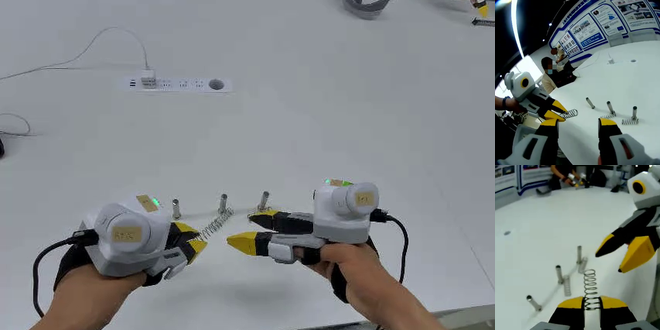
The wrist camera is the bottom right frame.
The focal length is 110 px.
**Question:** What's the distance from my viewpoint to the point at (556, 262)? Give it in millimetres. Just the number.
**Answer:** 308

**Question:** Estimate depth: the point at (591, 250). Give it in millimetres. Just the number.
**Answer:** 349

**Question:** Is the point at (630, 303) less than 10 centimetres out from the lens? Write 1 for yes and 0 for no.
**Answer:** 0

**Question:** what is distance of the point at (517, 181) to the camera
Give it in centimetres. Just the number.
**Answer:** 161.3

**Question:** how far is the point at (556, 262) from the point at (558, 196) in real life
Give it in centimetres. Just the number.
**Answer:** 80.7

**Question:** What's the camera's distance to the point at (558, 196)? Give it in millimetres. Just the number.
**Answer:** 921

